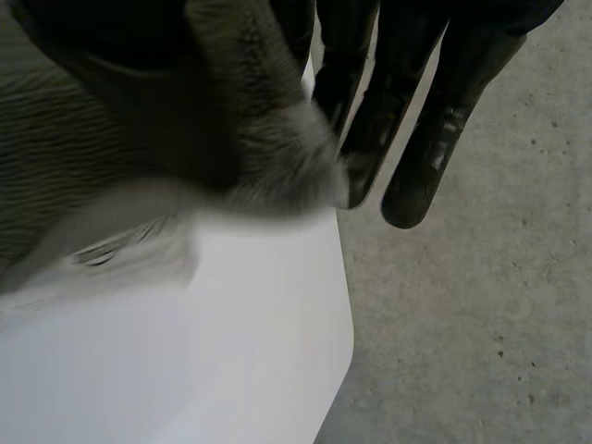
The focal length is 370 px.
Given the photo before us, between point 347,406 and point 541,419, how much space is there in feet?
0.938

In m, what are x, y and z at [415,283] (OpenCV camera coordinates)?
(0.180, 0.094, 0.533)

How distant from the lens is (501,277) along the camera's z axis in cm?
48.3

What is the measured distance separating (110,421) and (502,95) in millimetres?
499

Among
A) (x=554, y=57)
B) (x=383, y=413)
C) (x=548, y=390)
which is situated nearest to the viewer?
(x=554, y=57)

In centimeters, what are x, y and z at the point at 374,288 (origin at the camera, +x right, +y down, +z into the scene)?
(12.5, 10.6, 56.2)

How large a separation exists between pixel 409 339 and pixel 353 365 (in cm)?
11.1

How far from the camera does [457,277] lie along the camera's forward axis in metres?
0.507

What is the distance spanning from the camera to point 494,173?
0.459 meters

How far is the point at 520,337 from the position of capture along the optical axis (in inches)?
19.29

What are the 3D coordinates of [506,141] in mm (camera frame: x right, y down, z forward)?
(263, -95, 446)

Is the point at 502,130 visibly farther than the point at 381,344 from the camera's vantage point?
No

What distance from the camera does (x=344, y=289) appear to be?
0.563 m

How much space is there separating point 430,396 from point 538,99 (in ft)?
1.462

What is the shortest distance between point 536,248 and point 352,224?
240mm

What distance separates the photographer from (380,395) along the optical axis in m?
0.599

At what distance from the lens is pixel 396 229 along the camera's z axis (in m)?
0.528

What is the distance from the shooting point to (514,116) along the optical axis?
1.431 ft

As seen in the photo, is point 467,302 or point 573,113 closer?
point 573,113

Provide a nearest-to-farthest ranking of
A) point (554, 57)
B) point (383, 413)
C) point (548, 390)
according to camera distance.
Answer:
point (554, 57) < point (548, 390) < point (383, 413)

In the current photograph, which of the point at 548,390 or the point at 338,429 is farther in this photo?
the point at 338,429

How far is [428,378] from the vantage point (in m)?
0.558

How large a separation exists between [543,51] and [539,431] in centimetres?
50.3
